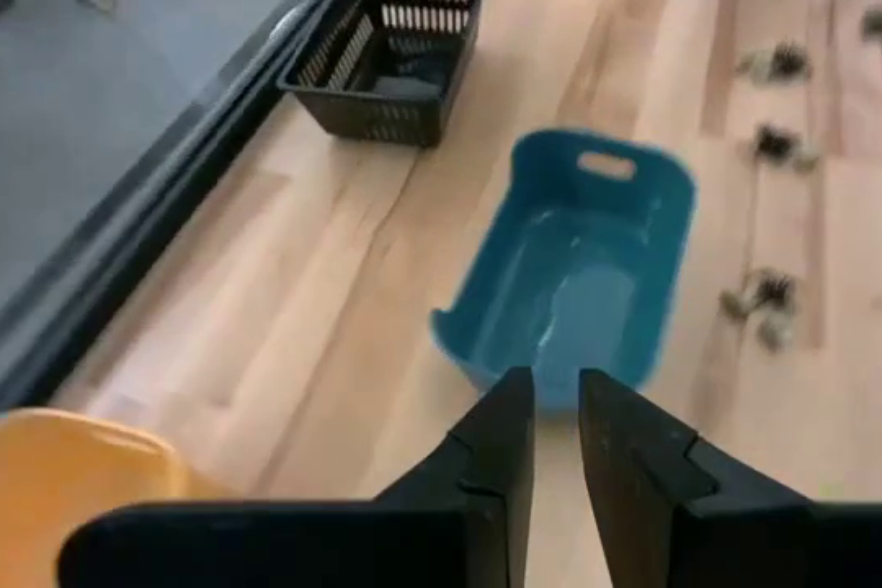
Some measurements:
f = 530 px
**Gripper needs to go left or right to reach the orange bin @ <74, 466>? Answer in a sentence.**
With the gripper as reference, the orange bin @ <74, 466> sits to the left.

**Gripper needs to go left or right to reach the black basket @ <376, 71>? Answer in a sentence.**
With the gripper as reference, the black basket @ <376, 71> sits to the left.

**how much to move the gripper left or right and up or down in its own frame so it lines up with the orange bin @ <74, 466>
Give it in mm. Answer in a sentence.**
The alignment correction needed for the orange bin @ <74, 466> in the tool frame is 218 millimeters to the left and 105 millimeters down.

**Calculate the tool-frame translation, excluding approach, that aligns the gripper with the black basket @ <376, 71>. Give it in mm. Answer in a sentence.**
Aligning the claw with the black basket @ <376, 71> in gripper coordinates takes 120 millimeters to the left and 83 millimeters up.

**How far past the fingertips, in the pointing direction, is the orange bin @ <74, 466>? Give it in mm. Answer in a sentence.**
Projected onto the approach axis, the distance from the fingertips to the orange bin @ <74, 466> comes to 110 millimeters.

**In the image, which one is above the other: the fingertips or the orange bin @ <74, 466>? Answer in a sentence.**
The fingertips appear above the orange bin @ <74, 466> in the image.

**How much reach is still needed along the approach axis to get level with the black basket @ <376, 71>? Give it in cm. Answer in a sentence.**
In the pointing direction, the distance still to close between the jaws and the black basket @ <376, 71> is 36.9 centimeters.

